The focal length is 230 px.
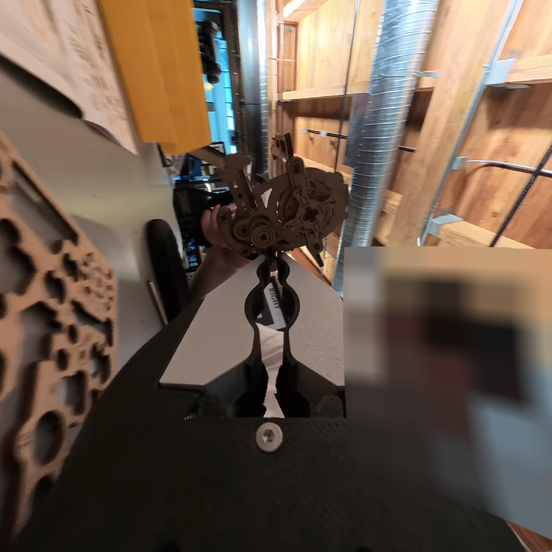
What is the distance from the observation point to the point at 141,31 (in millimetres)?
283

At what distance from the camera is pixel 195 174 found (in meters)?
2.24

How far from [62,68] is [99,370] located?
0.15m

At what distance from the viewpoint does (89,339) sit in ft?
0.31

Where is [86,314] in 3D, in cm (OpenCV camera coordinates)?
(-8.1, 1.6, 9.9)

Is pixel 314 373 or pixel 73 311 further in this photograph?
pixel 73 311

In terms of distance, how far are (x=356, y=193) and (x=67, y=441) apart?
3.05 meters

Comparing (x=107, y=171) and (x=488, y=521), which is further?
(x=107, y=171)

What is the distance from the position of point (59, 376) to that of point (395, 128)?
9.506 feet

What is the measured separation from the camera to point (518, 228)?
2.09m

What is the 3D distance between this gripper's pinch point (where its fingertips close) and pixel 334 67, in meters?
5.33

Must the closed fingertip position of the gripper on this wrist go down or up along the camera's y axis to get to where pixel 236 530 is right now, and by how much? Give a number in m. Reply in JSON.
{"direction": "down", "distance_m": 0.057}

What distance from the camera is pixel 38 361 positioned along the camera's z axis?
0.225 feet

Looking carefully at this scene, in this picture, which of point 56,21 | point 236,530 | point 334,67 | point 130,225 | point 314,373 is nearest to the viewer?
point 236,530

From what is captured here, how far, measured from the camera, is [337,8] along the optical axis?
362.5 centimetres

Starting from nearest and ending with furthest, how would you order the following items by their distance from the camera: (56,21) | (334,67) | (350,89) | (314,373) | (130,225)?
(314,373)
(56,21)
(130,225)
(350,89)
(334,67)

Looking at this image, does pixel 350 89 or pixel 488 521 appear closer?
pixel 488 521

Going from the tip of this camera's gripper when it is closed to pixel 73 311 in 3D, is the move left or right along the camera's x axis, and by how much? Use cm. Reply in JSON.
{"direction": "left", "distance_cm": 8.1}

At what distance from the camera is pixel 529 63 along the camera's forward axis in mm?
1607

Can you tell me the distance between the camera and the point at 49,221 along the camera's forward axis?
0.09 m

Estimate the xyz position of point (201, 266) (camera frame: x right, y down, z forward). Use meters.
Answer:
(-0.108, -0.014, 0.336)

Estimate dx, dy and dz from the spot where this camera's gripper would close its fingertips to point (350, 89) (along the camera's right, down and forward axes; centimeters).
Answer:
(102.5, -254.7, 302.8)

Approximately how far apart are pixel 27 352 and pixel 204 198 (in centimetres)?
243.8

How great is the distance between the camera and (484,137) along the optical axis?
2.17 m

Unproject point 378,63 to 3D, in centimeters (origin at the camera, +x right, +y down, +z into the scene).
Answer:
(93.3, -193.2, 210.8)

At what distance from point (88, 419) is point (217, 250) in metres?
0.25

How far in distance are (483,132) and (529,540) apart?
3.63 meters
